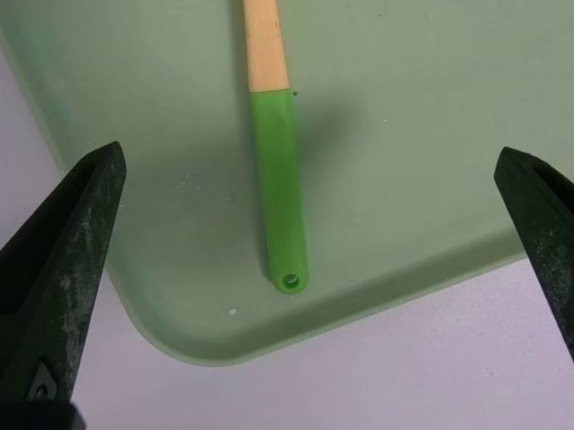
If the green tray at (531, 23) stays put, which way does the green handle go to reach it, right or left? -> right
is the green tray at (531, 23) down or up from the green handle in the frame -> up
Does the green handle have a width below 3 centimeters? Answer yes or no. -> Yes.
